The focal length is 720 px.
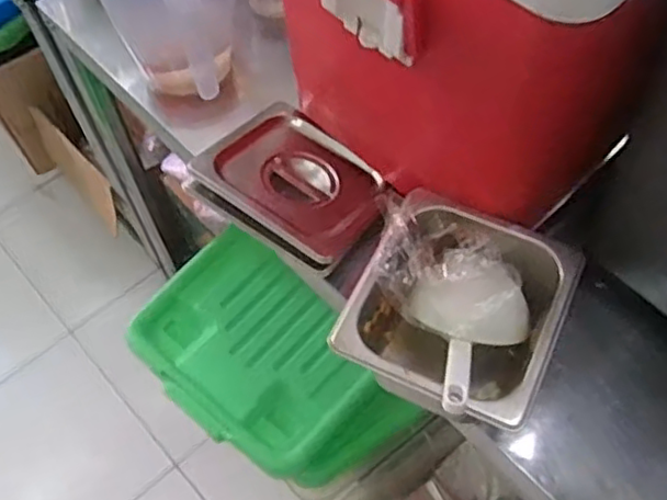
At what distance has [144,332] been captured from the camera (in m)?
1.097

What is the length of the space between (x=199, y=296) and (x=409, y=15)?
2.483ft

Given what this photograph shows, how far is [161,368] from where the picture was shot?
1065 millimetres

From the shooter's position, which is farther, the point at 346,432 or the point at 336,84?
the point at 346,432

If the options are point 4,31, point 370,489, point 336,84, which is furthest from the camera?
point 4,31

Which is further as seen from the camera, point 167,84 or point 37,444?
point 37,444

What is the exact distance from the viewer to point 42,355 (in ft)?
5.245

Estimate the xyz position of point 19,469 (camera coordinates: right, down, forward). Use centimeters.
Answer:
(-63.5, 44.5, 146.8)

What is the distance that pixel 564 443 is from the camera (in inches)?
23.93

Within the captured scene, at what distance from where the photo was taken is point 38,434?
4.965 feet

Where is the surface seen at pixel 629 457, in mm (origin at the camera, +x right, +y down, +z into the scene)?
(253, 178, 606)

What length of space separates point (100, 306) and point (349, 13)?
4.218ft

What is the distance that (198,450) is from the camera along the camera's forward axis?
1.481 metres

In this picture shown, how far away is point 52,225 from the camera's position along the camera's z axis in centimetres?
172.8

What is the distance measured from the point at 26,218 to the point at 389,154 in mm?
1321

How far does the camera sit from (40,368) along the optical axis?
1584 mm

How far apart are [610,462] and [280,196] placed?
0.387 metres

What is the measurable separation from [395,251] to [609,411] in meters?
0.242

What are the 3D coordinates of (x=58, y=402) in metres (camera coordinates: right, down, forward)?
(-0.589, 0.328, 1.555)

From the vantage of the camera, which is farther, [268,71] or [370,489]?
[370,489]

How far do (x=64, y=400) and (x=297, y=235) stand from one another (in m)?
1.093

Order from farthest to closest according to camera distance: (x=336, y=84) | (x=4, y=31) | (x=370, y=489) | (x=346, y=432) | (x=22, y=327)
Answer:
(x=22, y=327)
(x=4, y=31)
(x=370, y=489)
(x=346, y=432)
(x=336, y=84)

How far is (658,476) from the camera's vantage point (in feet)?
1.963
